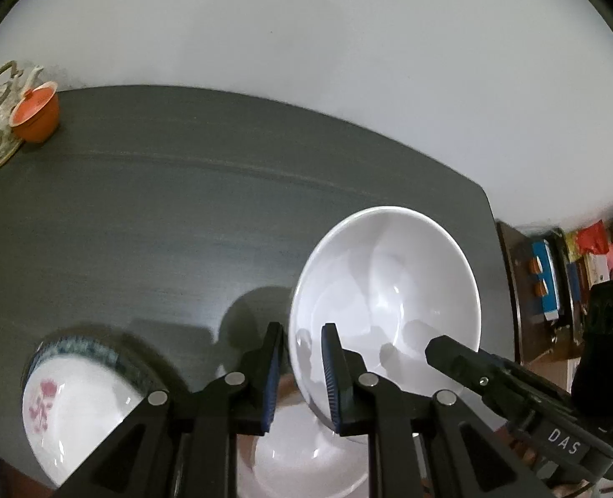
Question: the depth at the dark table at pixel 183,224 (mm)? Use a full sentence.
Answer: From the lens, the dark table at pixel 183,224 is about 250 millimeters away.

Question: Who is nearer to the camera, the spot at 143,122 or the spot at 165,385? Use a full sentence.
Answer: Between the spot at 165,385 and the spot at 143,122, the nearer to the camera turns out to be the spot at 165,385.

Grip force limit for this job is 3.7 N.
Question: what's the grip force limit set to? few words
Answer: 3.7 N

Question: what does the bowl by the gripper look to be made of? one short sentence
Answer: It looks like glossy white ceramic or porcelain.

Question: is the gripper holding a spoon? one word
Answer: No

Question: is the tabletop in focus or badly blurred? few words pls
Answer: Reasonably in focus

Question: Assess if the spot at 362,227 is at a larger distance from the camera than the large white bowl at pixel 387,303. True or false?
Answer: false

Question: In this picture, how far from the camera is the spot at 452,93 (mm)? Use a full sentence.
Answer: The scene depth at the spot at 452,93 is 319 millimeters.

